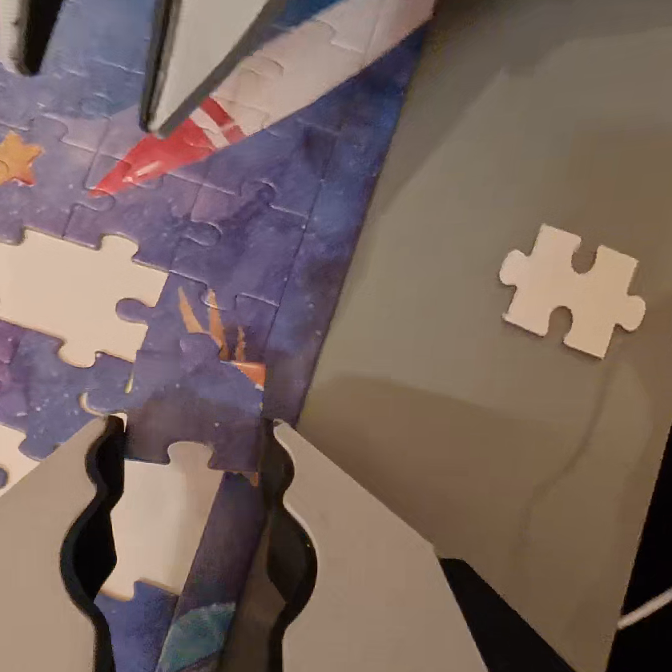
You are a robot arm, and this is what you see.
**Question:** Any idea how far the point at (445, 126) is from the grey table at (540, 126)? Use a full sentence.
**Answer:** The grey table at (540, 126) lies at a distance from the point at (445, 126) of about 2.7 cm.

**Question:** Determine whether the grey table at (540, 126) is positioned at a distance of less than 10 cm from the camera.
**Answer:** nope

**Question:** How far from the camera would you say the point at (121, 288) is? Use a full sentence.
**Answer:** The point at (121, 288) appears at a camera distance of 17.5 cm.

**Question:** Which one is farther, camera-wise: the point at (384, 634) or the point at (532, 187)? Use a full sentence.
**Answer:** Of the point at (384, 634) and the point at (532, 187), the one sitting further away is the point at (532, 187).

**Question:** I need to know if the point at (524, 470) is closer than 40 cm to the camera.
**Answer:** yep

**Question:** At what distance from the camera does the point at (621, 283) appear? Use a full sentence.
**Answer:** The z-distance from the camera to the point at (621, 283) is 20.3 cm.

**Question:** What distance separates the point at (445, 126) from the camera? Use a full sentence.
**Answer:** The depth of the point at (445, 126) is 21.3 cm.

